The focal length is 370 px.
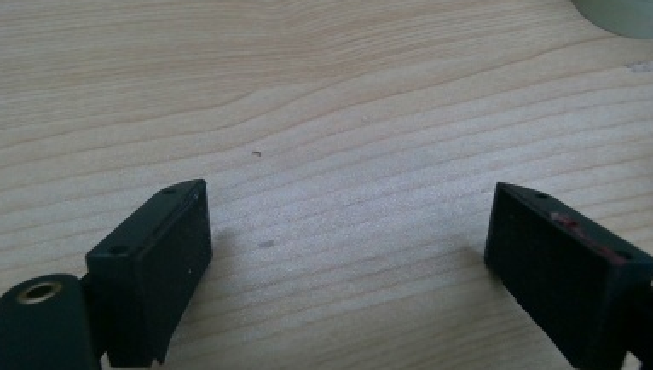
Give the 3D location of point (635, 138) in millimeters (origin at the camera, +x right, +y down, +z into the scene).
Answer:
(103, -15, 126)

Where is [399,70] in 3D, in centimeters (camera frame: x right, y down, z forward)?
(2.7, -4.2, 13.7)

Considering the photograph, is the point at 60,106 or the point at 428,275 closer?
the point at 428,275

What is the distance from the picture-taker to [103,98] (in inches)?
4.97

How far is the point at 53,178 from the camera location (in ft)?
0.365

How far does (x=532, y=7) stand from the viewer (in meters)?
0.157

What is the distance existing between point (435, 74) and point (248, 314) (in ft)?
0.342

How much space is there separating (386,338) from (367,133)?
63 millimetres

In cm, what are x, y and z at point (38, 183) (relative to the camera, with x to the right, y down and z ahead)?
(-8.9, -0.1, 11.0)

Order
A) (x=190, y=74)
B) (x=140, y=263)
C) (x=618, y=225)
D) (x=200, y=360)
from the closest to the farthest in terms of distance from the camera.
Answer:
1. (x=140, y=263)
2. (x=200, y=360)
3. (x=618, y=225)
4. (x=190, y=74)

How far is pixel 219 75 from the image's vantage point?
13.3 centimetres

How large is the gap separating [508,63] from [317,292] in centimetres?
11.1

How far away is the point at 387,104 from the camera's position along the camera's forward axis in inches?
5.09

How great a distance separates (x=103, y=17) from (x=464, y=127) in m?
0.146

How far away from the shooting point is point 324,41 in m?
0.143

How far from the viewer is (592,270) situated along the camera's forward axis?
6.4 cm

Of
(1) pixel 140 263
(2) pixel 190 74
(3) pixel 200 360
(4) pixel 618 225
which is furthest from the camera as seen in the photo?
(2) pixel 190 74

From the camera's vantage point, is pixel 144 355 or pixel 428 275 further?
pixel 428 275

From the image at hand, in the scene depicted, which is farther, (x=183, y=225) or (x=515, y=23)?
(x=515, y=23)

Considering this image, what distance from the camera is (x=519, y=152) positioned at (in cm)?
12.2

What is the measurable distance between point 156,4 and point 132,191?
0.288 ft

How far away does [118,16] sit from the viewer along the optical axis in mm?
146

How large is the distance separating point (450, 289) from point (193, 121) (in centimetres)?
9.5
